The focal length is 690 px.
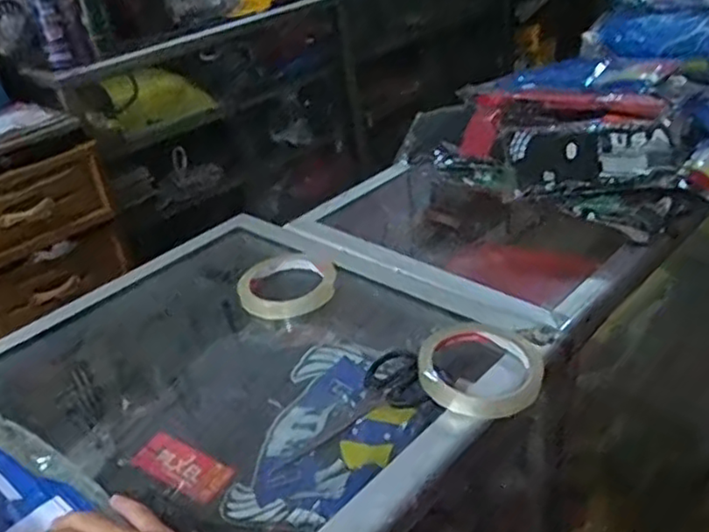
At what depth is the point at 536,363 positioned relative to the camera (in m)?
0.544

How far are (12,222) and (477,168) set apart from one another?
1.151 m

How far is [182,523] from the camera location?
0.604 m

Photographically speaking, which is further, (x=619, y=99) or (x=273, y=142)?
(x=273, y=142)

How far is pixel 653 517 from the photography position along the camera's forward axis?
3.970 ft

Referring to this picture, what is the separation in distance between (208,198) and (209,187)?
32mm

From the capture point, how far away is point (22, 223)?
1.539m

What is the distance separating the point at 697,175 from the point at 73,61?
161.6 centimetres

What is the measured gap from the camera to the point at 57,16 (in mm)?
1763

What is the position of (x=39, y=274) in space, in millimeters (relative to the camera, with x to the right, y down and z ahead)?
(-729, 19, 1607)

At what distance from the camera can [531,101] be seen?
836mm

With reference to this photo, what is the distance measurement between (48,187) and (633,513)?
1.370 meters

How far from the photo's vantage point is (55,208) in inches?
62.54

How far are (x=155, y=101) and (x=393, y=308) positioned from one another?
1540mm

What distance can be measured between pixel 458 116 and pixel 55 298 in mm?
1191

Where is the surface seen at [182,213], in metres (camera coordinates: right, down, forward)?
(-0.502, -0.152, 2.024)

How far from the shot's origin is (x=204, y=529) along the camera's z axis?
0.585 meters

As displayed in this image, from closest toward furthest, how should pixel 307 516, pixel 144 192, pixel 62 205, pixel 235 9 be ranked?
pixel 307 516
pixel 62 205
pixel 144 192
pixel 235 9

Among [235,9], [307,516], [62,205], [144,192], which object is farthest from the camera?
[235,9]

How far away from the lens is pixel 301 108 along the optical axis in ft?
7.526

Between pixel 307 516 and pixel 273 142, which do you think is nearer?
pixel 307 516

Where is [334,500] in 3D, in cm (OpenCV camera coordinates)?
(-1.5, 17.5, 51.5)

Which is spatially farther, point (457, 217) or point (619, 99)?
point (457, 217)
